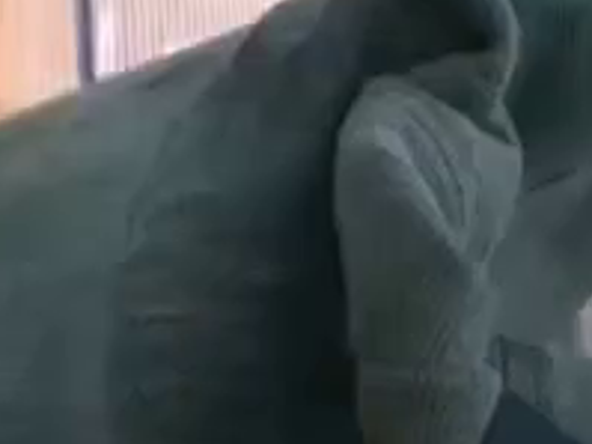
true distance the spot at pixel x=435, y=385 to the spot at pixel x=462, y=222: 18 mm
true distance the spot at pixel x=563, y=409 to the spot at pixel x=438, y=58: 43 mm
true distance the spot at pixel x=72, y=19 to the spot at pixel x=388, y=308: 252 mm
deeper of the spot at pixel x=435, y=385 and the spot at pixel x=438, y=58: the spot at pixel x=438, y=58
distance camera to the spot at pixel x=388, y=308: 87 mm
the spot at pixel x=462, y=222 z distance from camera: 96 mm
